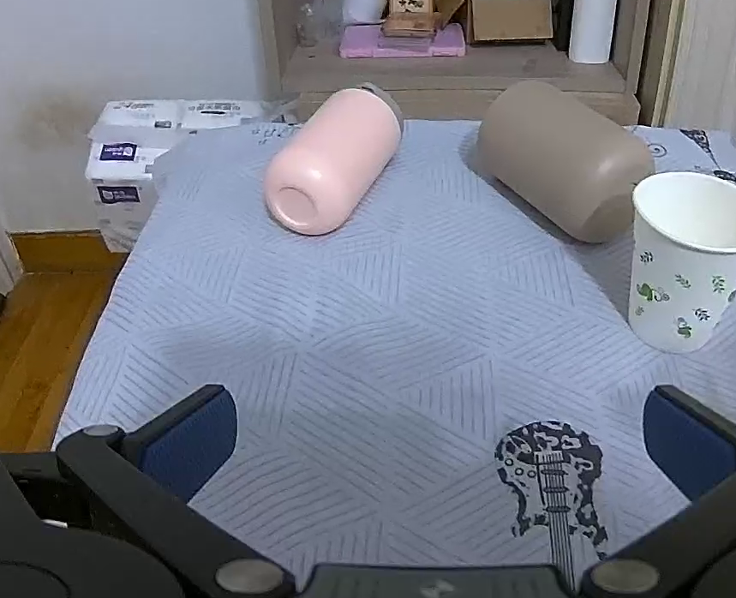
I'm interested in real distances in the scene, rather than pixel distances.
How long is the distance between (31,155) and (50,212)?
15.6 centimetres

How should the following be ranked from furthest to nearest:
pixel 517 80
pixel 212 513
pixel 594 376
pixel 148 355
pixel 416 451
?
pixel 517 80, pixel 148 355, pixel 594 376, pixel 416 451, pixel 212 513

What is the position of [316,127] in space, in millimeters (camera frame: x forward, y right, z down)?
(402, -34, -110)

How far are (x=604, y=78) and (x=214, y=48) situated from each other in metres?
0.708

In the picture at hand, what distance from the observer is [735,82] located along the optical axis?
0.677 metres

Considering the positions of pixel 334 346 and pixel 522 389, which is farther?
pixel 334 346

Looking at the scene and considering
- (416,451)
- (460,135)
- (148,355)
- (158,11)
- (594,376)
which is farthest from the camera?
(158,11)

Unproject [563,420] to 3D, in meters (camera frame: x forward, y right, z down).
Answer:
(0.296, 0.093, 0.060)

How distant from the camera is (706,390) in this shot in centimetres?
30.0

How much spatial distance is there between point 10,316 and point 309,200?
4.351 ft

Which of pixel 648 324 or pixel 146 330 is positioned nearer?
pixel 648 324

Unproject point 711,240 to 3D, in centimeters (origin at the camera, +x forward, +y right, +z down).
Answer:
(30.8, 18.4, -2.9)

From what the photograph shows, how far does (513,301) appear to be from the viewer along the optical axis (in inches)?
14.10

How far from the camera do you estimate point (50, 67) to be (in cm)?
112.8

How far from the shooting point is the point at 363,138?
0.409 m

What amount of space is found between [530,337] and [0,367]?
4.363ft

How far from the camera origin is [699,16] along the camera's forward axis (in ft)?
2.051

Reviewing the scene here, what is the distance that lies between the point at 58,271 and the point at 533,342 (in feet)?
4.785

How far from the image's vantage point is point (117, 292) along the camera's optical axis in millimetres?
383

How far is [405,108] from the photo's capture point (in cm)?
78.3

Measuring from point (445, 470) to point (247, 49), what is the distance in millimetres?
1009

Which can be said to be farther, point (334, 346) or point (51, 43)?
point (51, 43)

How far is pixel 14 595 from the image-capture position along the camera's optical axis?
5.4 centimetres
